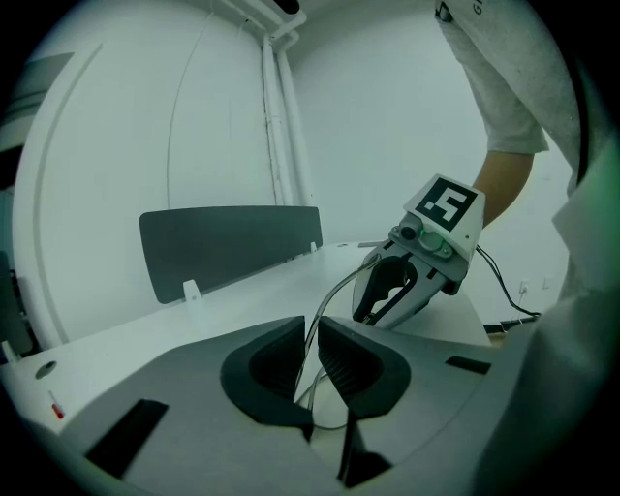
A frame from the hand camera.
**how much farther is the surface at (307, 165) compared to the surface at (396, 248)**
The surface at (307, 165) sits deeper in the scene than the surface at (396, 248), by 0.756 metres.

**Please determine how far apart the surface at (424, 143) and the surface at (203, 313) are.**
The estimated distance from the surface at (203, 313) to the surface at (424, 143) is 1.270 metres.

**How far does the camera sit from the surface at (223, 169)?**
Looking through the camera, the surface at (223, 169) is about 0.542 metres away.

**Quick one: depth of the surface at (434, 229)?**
The estimated depth of the surface at (434, 229) from the camera is 0.132 metres.

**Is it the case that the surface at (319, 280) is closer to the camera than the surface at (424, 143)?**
yep

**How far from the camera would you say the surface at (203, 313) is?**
Seen from the camera, the surface at (203, 313) lies at a depth of 0.270 metres.

